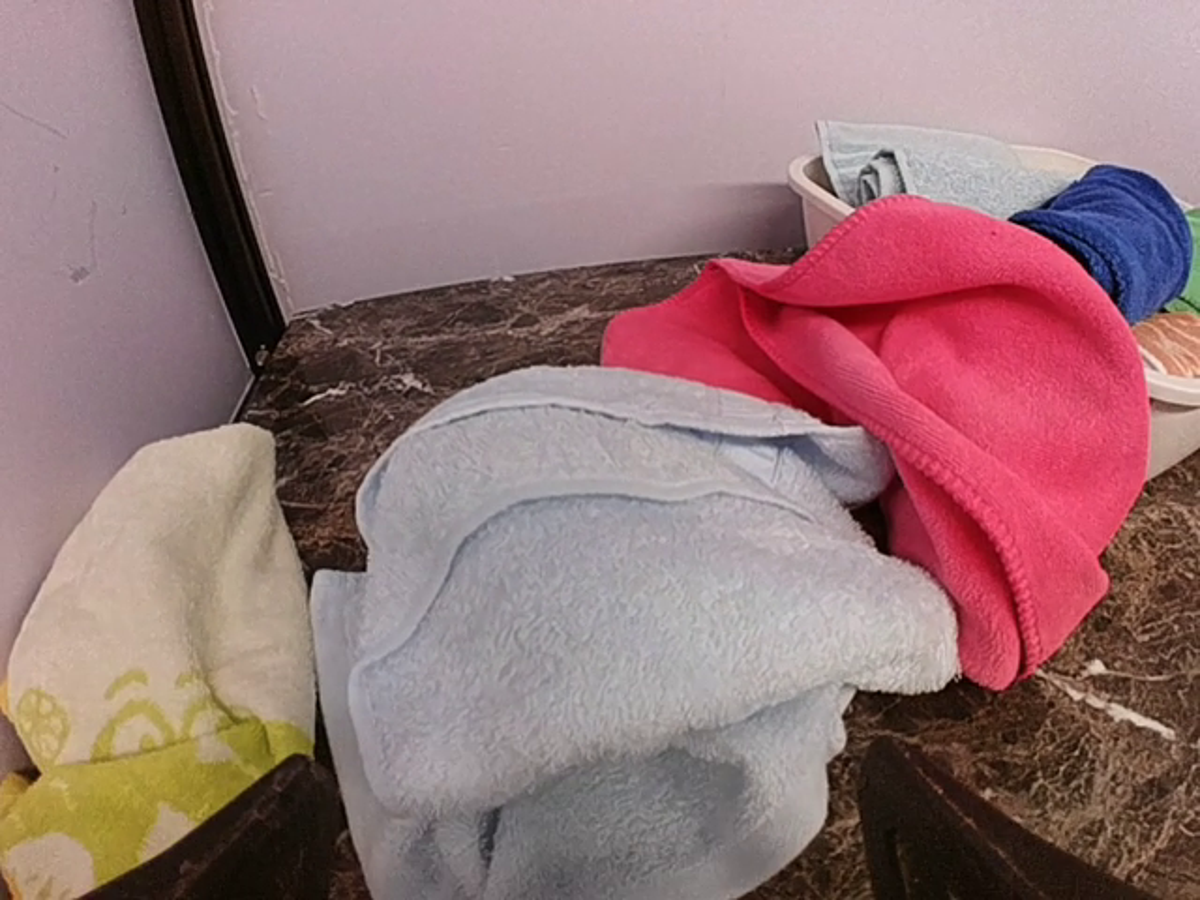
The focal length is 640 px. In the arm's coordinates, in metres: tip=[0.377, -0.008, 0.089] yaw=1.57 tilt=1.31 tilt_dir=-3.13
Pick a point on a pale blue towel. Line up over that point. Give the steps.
Pale blue towel: at (602, 645)
Going straight down, the gripper lands at: (615, 883)
Gap right in the image: about 0.001 m
Gap up in the image: about 0.044 m
Image right, in the arm's axes = (cos(yaw), sin(yaw)) = (cos(1.57), sin(1.57)) = (0.001, 1.000)
Image up, in the arm's axes = (-sin(yaw), cos(yaw)) = (-1.000, 0.001)
Move = gap right * image right + gap up * image up = 0.001 * (0.001, 1.000) + 0.044 * (-1.000, 0.001) = (-0.044, 0.001) m
Goal = tip + move = (0.377, -0.008) + (-0.044, 0.001) = (0.333, -0.007) m
Distance to move = sqrt((-0.044)^2 + 0.001^2) = 0.044 m
Lined up to begin with (within 0.02 m)? 0.044 >= 0.02, so no
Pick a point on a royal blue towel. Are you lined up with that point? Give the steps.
Royal blue towel: at (1114, 220)
Going straight down, the gripper lands at: (615, 883)
Gap right in the image: about 0.206 m
Gap up in the image: about 0.155 m
Image right, in the arm's axes = (cos(yaw), sin(yaw)) = (cos(1.57), sin(1.57)) = (0.001, 1.000)
Image up, in the arm's axes = (-sin(yaw), cos(yaw)) = (-1.000, 0.001)
Move = gap right * image right + gap up * image up = 0.206 * (0.001, 1.000) + 0.155 * (-1.000, 0.001) = (-0.155, 0.206) m
Goal = tip + move = (0.377, -0.008) + (-0.155, 0.206) = (0.222, 0.198) m
Distance to move = sqrt((-0.155)^2 + 0.206^2) = 0.258 m
Lined up (within 0.02 m)? 0.258 >= 0.02, so no
